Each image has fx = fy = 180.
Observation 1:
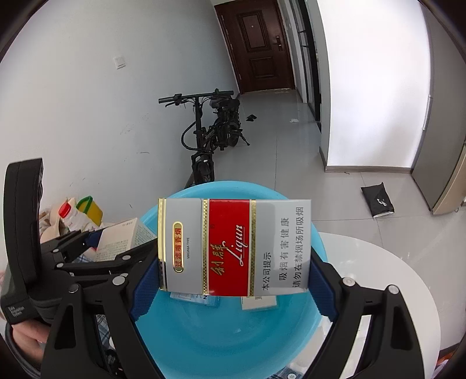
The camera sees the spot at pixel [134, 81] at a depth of 36.1 in.
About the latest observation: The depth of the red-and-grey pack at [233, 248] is 3.5 in.
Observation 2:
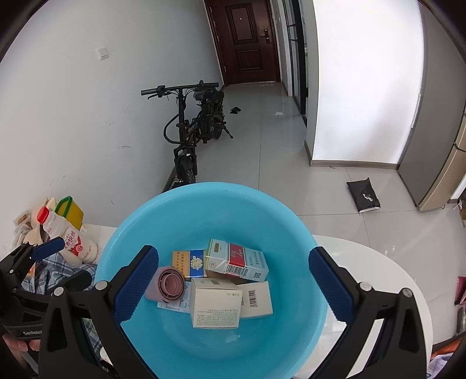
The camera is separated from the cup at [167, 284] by 9.2 in.
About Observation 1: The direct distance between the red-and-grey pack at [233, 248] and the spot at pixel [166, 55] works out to 70.1 in.
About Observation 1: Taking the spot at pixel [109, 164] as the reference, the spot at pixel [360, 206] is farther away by 8.8 in.
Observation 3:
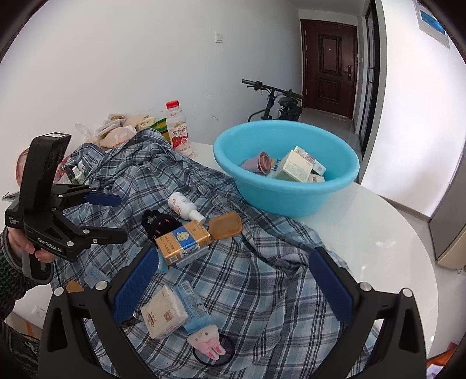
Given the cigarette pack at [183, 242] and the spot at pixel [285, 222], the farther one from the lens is the spot at pixel [285, 222].
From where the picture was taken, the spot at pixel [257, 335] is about 7.4 in away.
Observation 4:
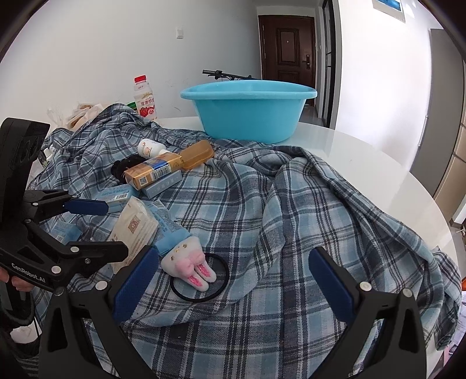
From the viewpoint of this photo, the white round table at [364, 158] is 12.3 in away.
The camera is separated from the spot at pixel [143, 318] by 4.3 in.
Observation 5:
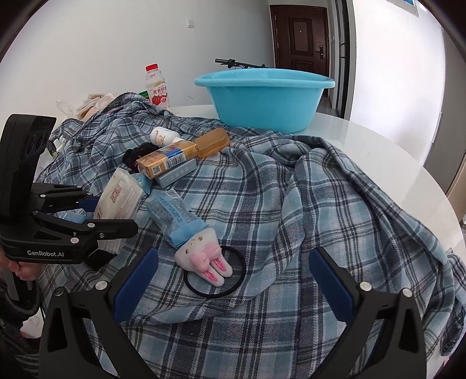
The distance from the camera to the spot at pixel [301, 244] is 6.3 in.
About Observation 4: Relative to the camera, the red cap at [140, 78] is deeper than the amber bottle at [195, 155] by 5.2 in.
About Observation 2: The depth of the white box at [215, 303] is 7.2 in.
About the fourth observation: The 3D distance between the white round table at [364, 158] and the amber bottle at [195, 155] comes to 14.1 in.
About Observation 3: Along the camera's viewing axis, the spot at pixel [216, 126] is 55.0 in out.
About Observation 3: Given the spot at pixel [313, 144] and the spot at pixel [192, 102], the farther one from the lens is the spot at pixel [192, 102].
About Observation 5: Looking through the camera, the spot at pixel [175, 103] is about 44.4 in away.
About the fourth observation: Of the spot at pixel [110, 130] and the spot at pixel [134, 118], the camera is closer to the spot at pixel [110, 130].
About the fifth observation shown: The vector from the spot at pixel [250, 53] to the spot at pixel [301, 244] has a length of 109.9 in.
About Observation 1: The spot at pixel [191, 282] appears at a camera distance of 3.5 in.
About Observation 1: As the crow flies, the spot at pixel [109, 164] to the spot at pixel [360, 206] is 65.7 in.
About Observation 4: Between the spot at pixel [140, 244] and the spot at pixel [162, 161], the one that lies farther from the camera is the spot at pixel [162, 161].
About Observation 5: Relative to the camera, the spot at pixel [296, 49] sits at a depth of 104.8 in.
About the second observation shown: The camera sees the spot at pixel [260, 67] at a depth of 115.2 in.
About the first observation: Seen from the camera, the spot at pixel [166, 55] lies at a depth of 45.9 in.
